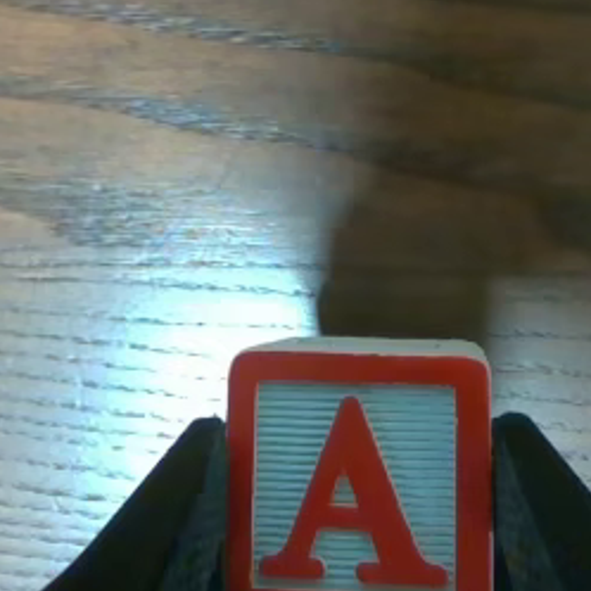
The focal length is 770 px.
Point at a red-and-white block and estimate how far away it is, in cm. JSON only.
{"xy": [357, 411], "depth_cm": 8.2}
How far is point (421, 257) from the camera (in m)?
0.122
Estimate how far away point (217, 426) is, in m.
0.091
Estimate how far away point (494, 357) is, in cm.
12.3
